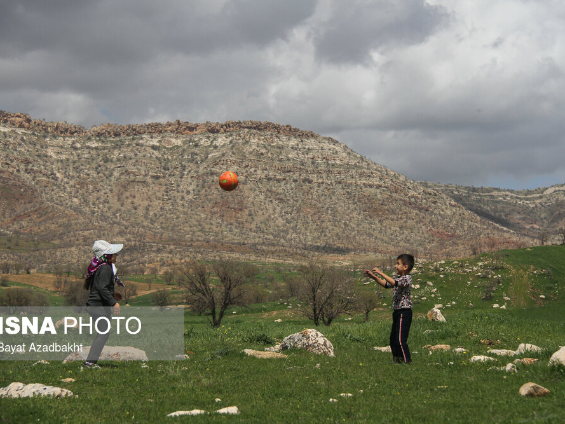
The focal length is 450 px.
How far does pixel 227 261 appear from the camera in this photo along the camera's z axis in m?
45.3

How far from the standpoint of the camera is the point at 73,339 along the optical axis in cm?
1408

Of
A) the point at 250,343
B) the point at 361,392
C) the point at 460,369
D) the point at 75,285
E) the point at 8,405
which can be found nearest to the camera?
the point at 8,405

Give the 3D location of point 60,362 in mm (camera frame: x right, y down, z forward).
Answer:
(-5598, 3797, 11368)

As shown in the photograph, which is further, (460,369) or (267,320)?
(267,320)

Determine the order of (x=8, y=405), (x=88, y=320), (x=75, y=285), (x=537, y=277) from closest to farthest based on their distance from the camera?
1. (x=8, y=405)
2. (x=88, y=320)
3. (x=537, y=277)
4. (x=75, y=285)

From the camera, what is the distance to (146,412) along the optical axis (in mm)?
7838

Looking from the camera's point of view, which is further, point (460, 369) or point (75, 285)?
point (75, 285)

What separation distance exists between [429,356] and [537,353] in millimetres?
2696

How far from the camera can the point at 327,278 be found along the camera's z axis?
139 feet

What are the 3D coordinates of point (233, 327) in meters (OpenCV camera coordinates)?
(-2.06, 4.84, 19.00)

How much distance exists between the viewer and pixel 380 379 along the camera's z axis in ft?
33.6

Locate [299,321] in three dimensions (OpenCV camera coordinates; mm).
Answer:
(1775, 11435, 47003)

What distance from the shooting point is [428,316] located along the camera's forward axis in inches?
739

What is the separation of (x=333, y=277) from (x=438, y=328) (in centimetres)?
2588

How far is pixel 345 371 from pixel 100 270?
634 cm

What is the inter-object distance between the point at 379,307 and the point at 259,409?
41.4 metres

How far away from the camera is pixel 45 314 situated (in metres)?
18.2

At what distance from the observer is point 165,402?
8471 mm

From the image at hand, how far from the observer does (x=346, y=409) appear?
8.04m

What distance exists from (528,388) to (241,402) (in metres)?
5.33

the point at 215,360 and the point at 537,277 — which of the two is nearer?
the point at 215,360

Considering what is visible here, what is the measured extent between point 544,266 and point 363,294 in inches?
707
